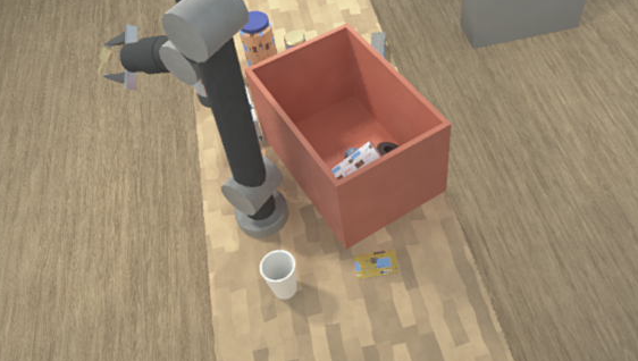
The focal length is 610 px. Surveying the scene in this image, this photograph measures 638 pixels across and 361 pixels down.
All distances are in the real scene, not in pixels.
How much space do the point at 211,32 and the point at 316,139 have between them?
61.7cm

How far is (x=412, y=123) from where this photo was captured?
1.289 m

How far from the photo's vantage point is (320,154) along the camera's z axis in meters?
1.428

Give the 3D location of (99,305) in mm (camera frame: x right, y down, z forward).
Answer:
(-673, 384, 1980)

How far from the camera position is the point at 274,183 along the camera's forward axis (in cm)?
123.9

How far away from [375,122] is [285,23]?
1.536ft

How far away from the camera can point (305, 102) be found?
4.808 feet

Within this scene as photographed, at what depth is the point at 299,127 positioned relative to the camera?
1.487 m

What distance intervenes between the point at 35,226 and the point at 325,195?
139.3 cm

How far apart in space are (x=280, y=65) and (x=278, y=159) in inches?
8.87

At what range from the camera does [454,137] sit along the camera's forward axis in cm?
221.2

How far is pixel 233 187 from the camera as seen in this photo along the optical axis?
1.200 metres

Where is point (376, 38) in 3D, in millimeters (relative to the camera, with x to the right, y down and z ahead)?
(151, -376, 1590)

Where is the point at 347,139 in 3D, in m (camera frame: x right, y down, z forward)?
(0.069, -0.099, 1.448)

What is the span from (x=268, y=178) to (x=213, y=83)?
0.992ft

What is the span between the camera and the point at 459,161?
214.4 cm

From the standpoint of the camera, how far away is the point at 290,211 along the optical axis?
1.347 m

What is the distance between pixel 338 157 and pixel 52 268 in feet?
3.841
